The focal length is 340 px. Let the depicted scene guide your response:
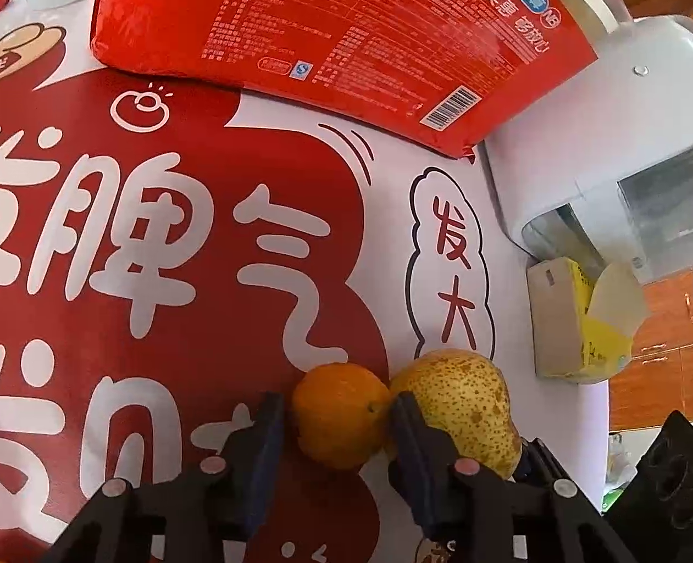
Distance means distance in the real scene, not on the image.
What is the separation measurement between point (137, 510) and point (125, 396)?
0.053 meters

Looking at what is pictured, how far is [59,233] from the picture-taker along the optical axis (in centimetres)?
9.6

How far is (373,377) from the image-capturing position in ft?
0.388

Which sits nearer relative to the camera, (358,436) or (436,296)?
(358,436)

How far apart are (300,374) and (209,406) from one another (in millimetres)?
41

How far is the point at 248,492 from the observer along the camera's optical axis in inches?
2.56

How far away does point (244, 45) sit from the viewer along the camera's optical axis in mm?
129

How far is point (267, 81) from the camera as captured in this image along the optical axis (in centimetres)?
15.4

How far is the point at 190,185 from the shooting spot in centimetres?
13.4

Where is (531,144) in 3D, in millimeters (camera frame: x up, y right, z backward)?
(118, 153, -235)

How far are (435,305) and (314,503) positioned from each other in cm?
12.9

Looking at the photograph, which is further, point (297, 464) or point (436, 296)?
point (436, 296)

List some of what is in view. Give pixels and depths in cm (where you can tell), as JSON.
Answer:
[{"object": "red-and-white printed tablecloth", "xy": [117, 275], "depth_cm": 10.6}, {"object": "white appliance", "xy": [639, 165]}, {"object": "speckled yellow pear", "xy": [463, 401], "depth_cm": 11.3}, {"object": "small orange", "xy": [337, 418], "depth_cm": 10.3}]

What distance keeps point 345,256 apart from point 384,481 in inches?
4.48

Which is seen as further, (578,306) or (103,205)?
(578,306)

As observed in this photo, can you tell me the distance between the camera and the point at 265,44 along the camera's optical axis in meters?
0.131

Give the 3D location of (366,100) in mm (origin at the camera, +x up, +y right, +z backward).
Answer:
(108, 13, -181)

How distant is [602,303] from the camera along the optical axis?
23.2cm
